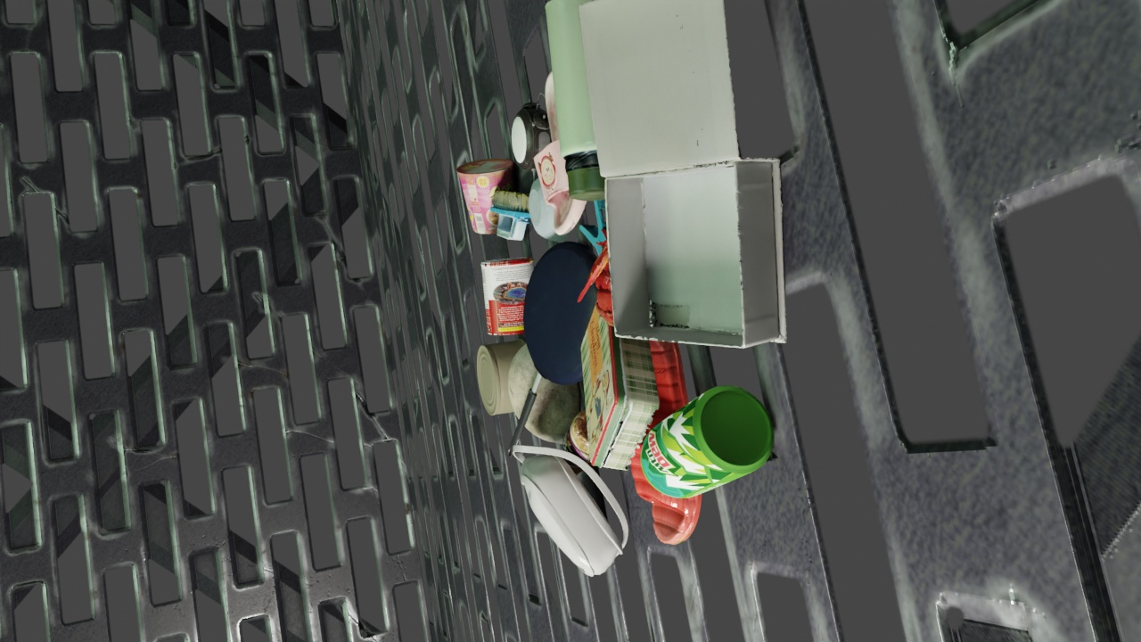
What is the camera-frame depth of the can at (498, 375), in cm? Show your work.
Edge pixels: (503, 341), (490, 415)
Actual span across the view: about 13.1 cm
Span in the image = sqrt((503 - 490)^2 + (415 - 341)^2) = 75 px
Focal length: about 820 px
Distance = focal length * actual span / span in the image = 820 * 13.1 / 75 = 143.2 cm
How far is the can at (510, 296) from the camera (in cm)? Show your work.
Edge pixels: (506, 259), (506, 336)
Actual span across the view: about 12.5 cm
Span in the image = 336 - 259 = 77 px
Distance = focal length * actual span / span in the image = 820 * 12.5 / 77 = 133.1 cm
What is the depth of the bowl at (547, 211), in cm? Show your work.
Edge pixels: (533, 181), (559, 241)
Actual span across the view: about 9.6 cm
Span in the image = sqrt((559 - 533)^2 + (241 - 181)^2) = 65 px
Distance = focal length * actual span / span in the image = 820 * 9.6 / 65 = 121.1 cm
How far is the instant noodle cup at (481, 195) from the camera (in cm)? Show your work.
Edge pixels: (485, 159), (485, 234)
Actual span across the view: about 12.8 cm
Span in the image = 234 - 159 = 75 px
Distance = focal length * actual span / span in the image = 820 * 12.8 / 75 = 139.9 cm
